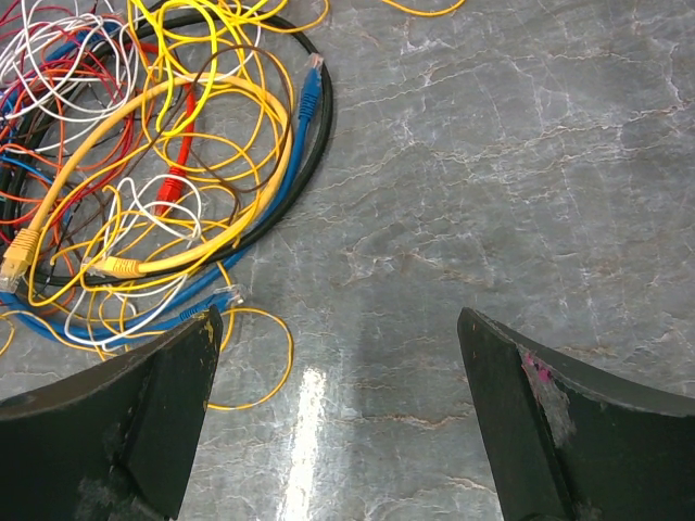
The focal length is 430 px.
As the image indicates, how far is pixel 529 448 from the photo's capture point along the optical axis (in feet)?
0.313

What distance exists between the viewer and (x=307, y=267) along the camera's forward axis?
0.830ft

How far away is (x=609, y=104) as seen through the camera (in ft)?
0.782

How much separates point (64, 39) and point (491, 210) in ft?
1.308

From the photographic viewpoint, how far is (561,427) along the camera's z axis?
8.1cm

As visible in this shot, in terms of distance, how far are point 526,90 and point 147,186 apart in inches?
10.03

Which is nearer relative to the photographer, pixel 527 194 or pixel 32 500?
pixel 32 500

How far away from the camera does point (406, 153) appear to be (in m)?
0.260

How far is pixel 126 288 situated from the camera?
0.252 metres

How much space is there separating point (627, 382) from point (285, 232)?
0.207 m

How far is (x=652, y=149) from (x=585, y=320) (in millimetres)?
102

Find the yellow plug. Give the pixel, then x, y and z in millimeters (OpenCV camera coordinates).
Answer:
(20, 263), at (-210, 1, 271)

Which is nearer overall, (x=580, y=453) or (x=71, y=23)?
(x=580, y=453)

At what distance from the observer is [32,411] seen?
67mm

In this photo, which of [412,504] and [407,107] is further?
[407,107]

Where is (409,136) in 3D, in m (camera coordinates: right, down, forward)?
(0.040, -0.078, 0.263)

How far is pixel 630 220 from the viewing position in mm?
217

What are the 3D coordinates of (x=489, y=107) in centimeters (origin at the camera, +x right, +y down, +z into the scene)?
(8.7, -9.3, 25.6)
